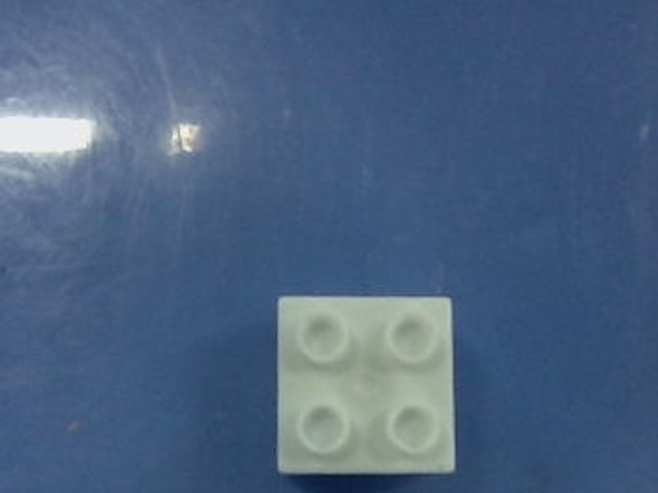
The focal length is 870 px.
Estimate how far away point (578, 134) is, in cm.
18.5
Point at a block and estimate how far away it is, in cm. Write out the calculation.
Position in the image: (364, 381)
Edges: (366, 298), (366, 473)
Span in the image = 473 - 298 = 175 px
True span ≈ 3.1 cm
Distance = focal length · true span / span in the image = 870 · 3.1 / 175 = 15.4 cm
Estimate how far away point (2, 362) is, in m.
0.172
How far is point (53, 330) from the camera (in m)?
0.174
